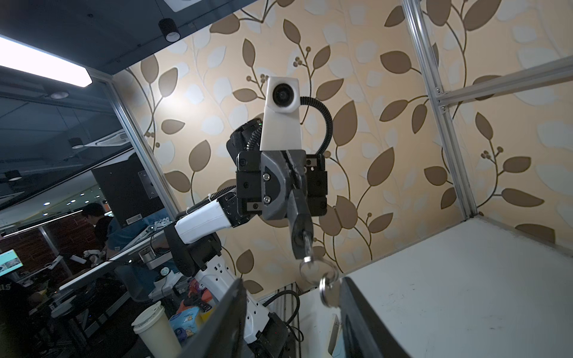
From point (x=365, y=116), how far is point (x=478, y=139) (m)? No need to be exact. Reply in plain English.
Just about 0.36 meters.
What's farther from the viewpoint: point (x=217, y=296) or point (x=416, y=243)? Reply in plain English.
Point (x=416, y=243) lies farther out.
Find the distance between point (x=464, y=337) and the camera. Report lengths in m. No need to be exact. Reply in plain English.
Somewhere near 0.42 meters.
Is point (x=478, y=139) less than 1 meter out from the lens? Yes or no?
Yes
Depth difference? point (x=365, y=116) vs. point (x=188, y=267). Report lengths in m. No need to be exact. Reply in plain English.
I'd say 0.29 meters.
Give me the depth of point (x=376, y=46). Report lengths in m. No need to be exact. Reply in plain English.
Point (x=376, y=46) sits about 0.70 meters away.
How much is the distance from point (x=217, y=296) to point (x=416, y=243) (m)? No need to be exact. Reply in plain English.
Just about 0.74 meters.
